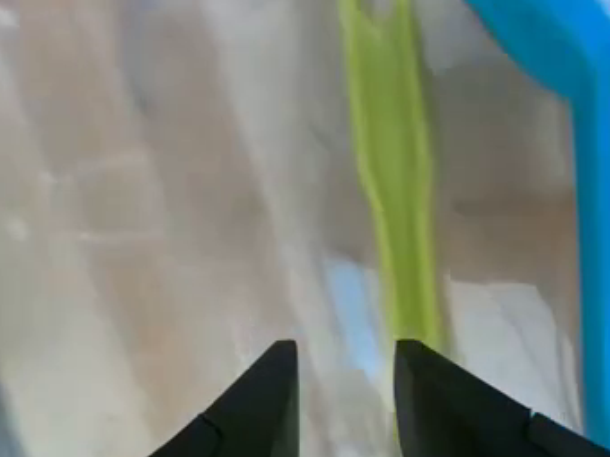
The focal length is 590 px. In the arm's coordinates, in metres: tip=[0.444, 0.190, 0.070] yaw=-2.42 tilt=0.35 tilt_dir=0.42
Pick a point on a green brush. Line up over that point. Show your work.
Green brush: at (388, 189)
Spot straight below the gripper: (420, 276)
Error right in the picture ≈ -0.011 m
Error up in the picture ≈ 0.026 m
Picture right, in the arm's axes = (cos(yaw), sin(yaw)) = (cos(-2.42), sin(-2.42)) = (-0.751, -0.661)
Picture up, in the arm's axes = (-sin(yaw), cos(yaw)) = (0.661, -0.751)
Move = error right × picture right + error up × picture up = -0.011 × (-0.751, -0.661) + 0.026 × (0.661, -0.751) = (0.025, -0.012) m
Goal = tip + move = (0.444, 0.190) + (0.025, -0.012) = (0.469, 0.178) m
Distance to move = √(0.025² + (-0.012)²) = 0.028 m
Lined up to begin with (within 0.02 m)? 0.028 ≥ 0.02, so no
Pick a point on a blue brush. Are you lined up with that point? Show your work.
Blue brush: at (583, 153)
Spot straight below the gripper: (420, 276)
Error right in the picture ≈ 0.040 m
Error up in the picture ≈ 0.038 m
Picture right, in the arm's axes = (cos(yaw), sin(yaw)) = (cos(-2.42), sin(-2.42)) = (-0.751, -0.661)
Picture up, in the arm's axes = (-sin(yaw), cos(yaw)) = (0.661, -0.751)
Move = error right × picture right + error up × picture up = 0.040 × (-0.751, -0.661) + 0.038 × (0.661, -0.751) = (-0.005, -0.055) m
Goal = tip + move = (0.444, 0.190) + (-0.005, -0.055) = (0.439, 0.135) m
Distance to move = √((-0.005)² + (-0.055)²) = 0.055 m
Lined up (within 0.02 m)? 0.055 ≥ 0.02, so no
